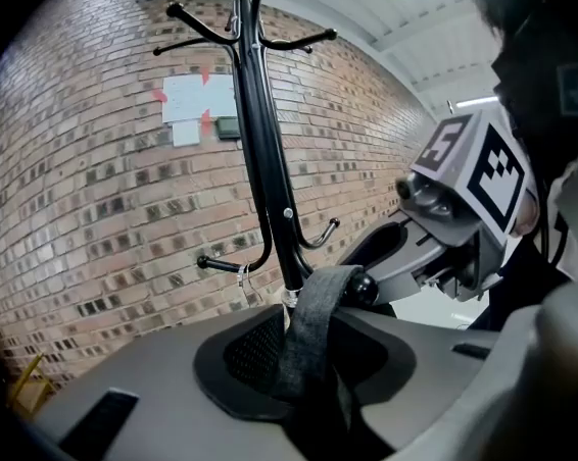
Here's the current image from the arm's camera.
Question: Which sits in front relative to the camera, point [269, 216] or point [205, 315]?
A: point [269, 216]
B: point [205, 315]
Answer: A

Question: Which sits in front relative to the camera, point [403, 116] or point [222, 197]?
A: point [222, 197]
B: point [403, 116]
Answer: A

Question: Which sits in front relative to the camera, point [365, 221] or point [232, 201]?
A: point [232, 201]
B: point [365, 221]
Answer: A

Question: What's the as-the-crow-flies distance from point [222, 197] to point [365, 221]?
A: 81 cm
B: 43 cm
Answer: A

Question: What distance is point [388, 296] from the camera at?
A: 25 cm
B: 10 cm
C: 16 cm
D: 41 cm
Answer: B

